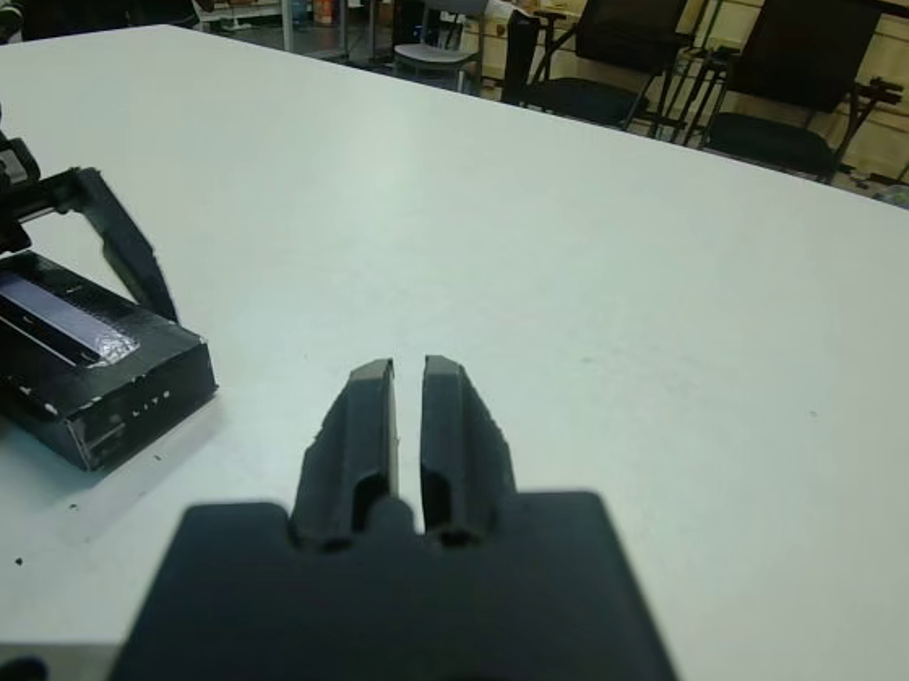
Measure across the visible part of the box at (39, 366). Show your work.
Actual size ≈ 5.8 cm
Edges: (7, 412), (97, 286)
Size in the image = √((97 − 7)² + (412 − 286)²) = 155 px
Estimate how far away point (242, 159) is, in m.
0.385
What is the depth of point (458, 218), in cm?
33.5
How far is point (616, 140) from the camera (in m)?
0.493
